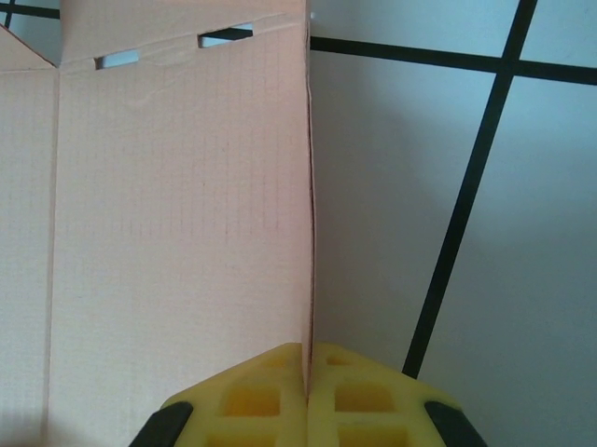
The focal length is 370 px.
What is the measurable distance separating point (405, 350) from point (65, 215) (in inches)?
5.10

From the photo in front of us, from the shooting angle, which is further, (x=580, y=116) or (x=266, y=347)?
(x=266, y=347)

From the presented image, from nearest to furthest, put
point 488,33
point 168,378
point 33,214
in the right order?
point 488,33, point 168,378, point 33,214

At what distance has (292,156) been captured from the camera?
108 millimetres

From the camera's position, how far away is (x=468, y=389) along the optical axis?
3.50 inches

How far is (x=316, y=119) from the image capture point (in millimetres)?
106

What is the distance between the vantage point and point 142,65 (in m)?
0.13

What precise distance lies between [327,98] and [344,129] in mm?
11

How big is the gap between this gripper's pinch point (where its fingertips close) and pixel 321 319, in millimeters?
14

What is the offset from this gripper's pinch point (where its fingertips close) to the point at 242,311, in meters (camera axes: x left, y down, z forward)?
(0.019, -0.009, 0.018)

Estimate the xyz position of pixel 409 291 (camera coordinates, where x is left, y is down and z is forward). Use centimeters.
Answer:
(-2.9, 1.6, 9.5)

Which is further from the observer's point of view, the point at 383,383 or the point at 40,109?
the point at 40,109

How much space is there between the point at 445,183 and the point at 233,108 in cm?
6.7

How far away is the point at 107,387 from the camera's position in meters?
0.13

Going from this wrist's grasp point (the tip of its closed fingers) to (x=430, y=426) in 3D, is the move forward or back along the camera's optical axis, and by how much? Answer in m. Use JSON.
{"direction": "back", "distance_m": 0.037}

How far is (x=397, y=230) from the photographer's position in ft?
0.32

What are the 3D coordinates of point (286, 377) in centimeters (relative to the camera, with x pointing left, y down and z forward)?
(0.2, 2.9, 7.2)

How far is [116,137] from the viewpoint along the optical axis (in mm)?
132

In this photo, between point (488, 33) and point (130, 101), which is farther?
point (130, 101)

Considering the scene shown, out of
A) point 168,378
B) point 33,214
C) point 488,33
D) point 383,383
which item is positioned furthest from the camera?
point 33,214

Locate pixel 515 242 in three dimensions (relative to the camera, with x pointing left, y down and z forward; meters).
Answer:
(-0.052, 0.004, 0.087)

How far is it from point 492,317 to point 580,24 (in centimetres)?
7.1

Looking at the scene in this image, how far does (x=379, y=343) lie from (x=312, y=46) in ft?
0.28

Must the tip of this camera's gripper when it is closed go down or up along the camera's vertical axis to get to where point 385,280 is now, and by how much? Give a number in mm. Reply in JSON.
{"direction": "up", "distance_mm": 20}

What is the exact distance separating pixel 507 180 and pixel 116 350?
13.2 centimetres

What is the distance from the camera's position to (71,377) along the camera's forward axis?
134 mm

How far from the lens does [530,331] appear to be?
3.34 inches
